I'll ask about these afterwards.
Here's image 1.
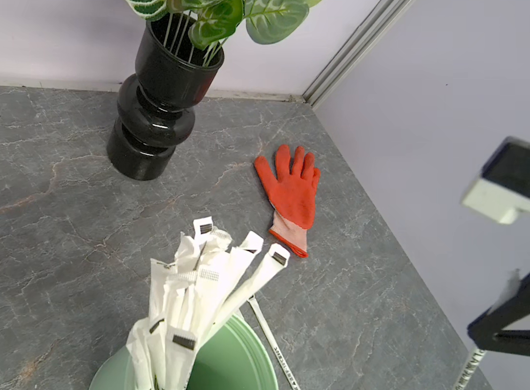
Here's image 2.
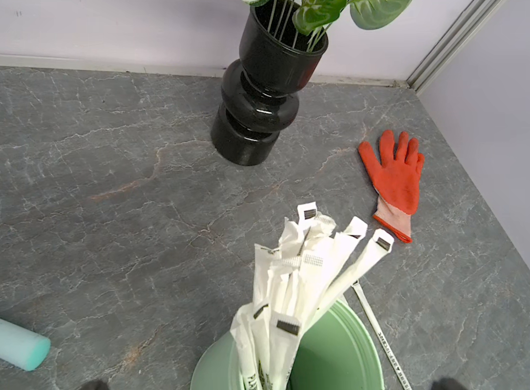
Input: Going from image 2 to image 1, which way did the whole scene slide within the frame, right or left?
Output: left
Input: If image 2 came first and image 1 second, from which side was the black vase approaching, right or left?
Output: right
